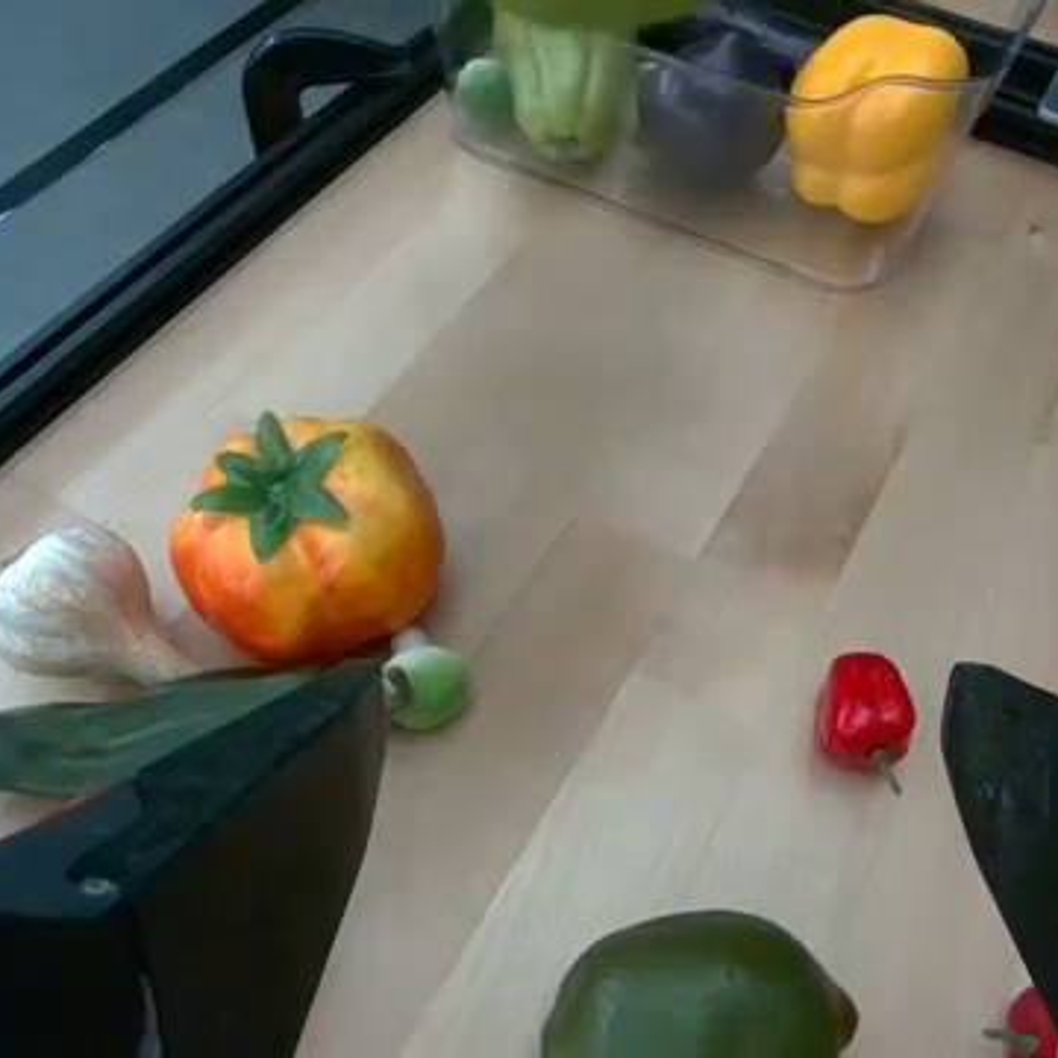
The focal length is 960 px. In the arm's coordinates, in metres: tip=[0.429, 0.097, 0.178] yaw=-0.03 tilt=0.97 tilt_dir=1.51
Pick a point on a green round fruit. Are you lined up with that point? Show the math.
Green round fruit: pixel (703, 988)
Where the gripper would land, going straight down: (607, 972)
Error right in the picture ≈ 0.022 m
Error up in the picture ≈ -0.004 m
Picture right, in the arm's axes = (cos(yaw), sin(yaw)) = (cos(-0.03), sin(-0.03)) = (1.000, -0.030)
Picture up, in the arm's axes = (-sin(yaw), cos(yaw)) = (0.030, 1.000)
Move = error right × picture right + error up × picture up = 0.022 × (1.000, -0.030) + (-0.004) × (0.030, 1.000) = (0.022, -0.005) m
Goal = tip + move = (0.429, 0.097) + (0.022, -0.005) = (0.451, 0.092) m
Length of the move = √(0.022² + (-0.005)²) = 0.023 m
Lined up (within 0.02 m)? 0.023 ≥ 0.02, so no
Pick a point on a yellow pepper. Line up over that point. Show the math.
Yellow pepper: pixel (874, 74)
Where the gripper would land, going straight down: (607, 972)
Error right in the picture ≈ 0.115 m
Error up in the picture ≈ 0.343 m
Picture right, in the arm's axes = (cos(yaw), sin(yaw)) = (cos(-0.03), sin(-0.03)) = (1.000, -0.030)
Picture up, in the arm's axes = (-sin(yaw), cos(yaw)) = (0.030, 1.000)
Move = error right × picture right + error up × picture up = 0.115 × (1.000, -0.030) + 0.343 × (0.030, 1.000) = (0.125, 0.340) m
Goal = tip + move = (0.429, 0.097) + (0.125, 0.340) = (0.554, 0.437) m
Length of the move = √(0.125² + 0.340²) = 0.362 m
Already lined up (within 0.02 m)? 0.362 ≥ 0.02, so no
